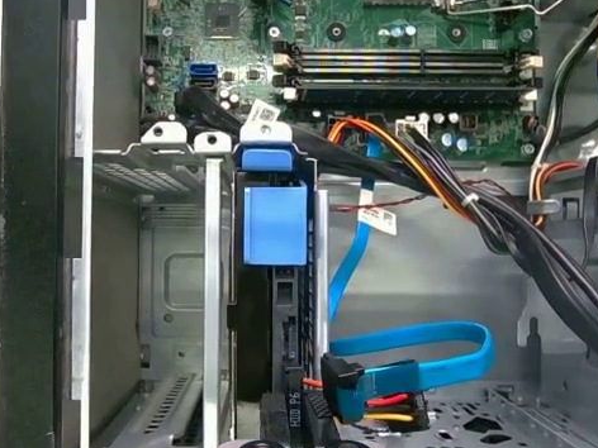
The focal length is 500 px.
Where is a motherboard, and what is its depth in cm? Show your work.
Position in the image: (313, 15)
Opposite edges: (146, 38), (535, 38)
Apparent span = 535 - 146 = 389 px
Real span ≈ 24.1 cm
Distance from the camera = focal length * real span / apparent span = 500 * 24.1 / 389 = 31.0 cm
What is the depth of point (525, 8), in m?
0.297
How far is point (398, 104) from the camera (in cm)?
30.1
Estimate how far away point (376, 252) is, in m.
0.327
